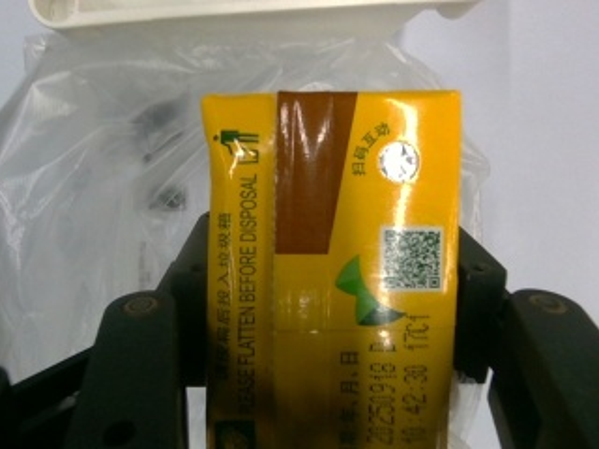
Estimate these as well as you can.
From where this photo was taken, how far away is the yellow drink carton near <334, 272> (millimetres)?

Roughly 71 millimetres

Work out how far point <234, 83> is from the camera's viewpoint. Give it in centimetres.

Roughly 19.5 centimetres

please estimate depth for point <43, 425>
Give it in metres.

Roughly 0.061 metres

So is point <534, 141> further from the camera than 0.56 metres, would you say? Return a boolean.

False

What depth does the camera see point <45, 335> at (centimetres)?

Roughly 24.3 centimetres

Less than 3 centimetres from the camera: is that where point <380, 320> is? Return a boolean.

False

